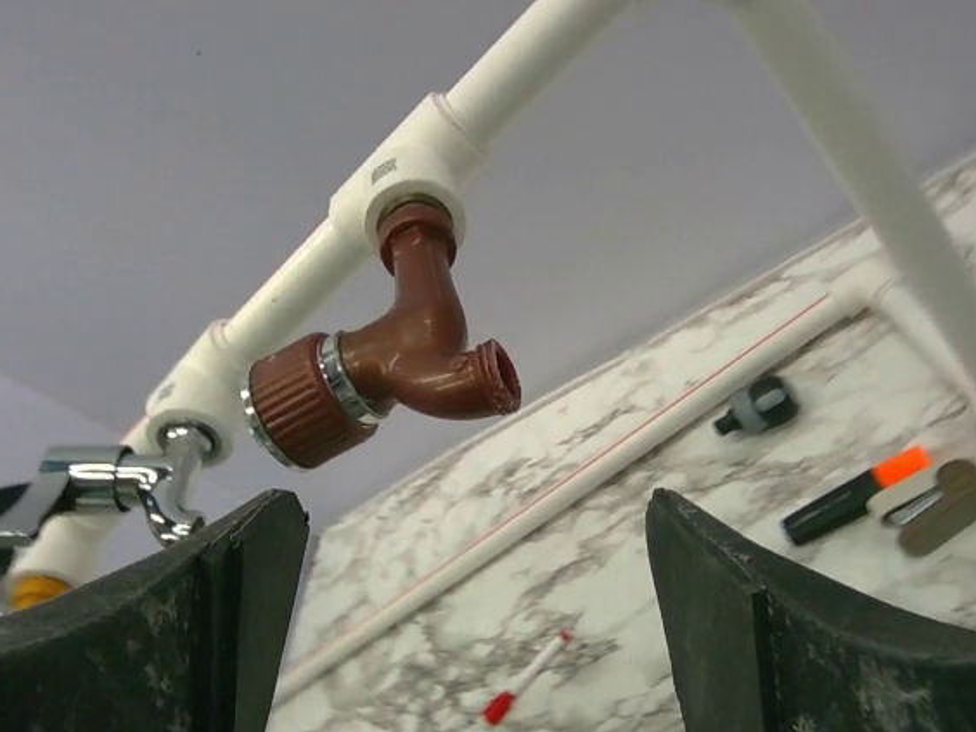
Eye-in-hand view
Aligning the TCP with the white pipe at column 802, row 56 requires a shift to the right.
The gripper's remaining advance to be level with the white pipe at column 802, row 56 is 17.9 cm.
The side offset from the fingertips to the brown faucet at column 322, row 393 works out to 4.3 cm left.
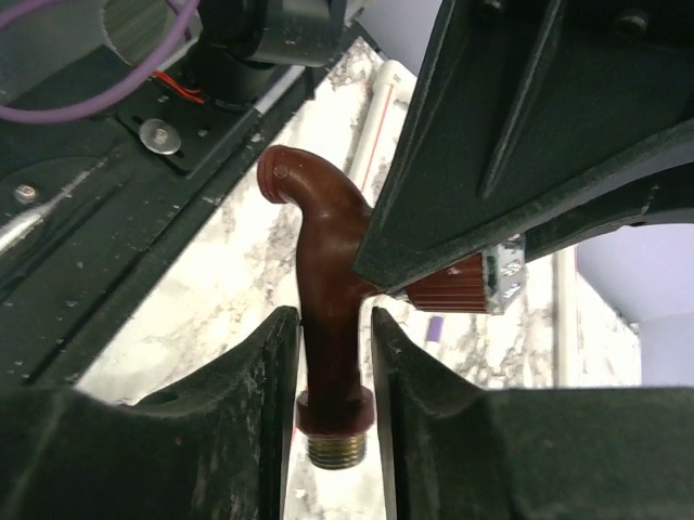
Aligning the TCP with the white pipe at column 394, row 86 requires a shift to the right.
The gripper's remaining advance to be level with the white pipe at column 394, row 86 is 39.6 cm.
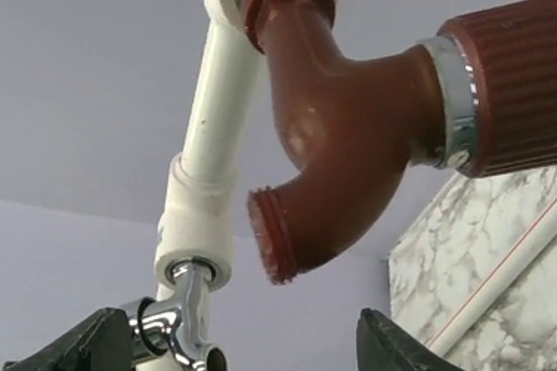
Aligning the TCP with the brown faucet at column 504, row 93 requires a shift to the right.
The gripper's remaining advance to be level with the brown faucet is 1.5 cm.
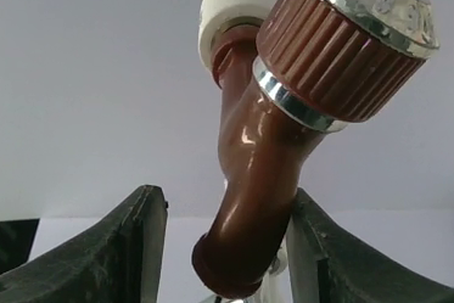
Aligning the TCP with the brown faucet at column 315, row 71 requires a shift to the right.
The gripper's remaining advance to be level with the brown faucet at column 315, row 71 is 0.6 cm.
